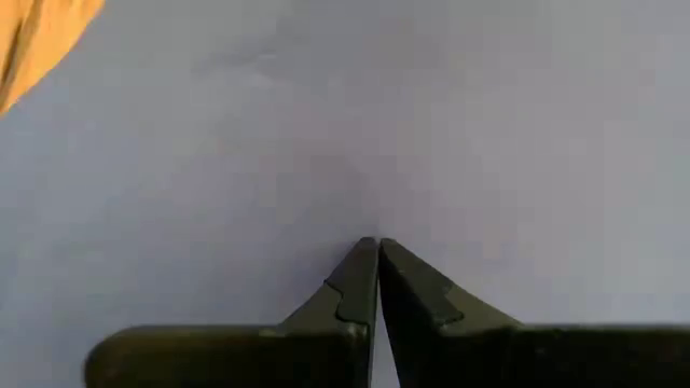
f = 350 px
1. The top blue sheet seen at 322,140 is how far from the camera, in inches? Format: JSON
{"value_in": 4.0}
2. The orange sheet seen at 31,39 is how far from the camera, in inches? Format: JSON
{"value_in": 3.5}
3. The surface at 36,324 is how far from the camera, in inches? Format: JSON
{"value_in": 3.5}
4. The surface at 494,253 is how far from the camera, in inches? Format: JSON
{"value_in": 4.5}
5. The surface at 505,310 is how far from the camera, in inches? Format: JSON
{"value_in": 4.5}
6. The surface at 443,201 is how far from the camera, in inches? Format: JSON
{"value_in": 4.3}
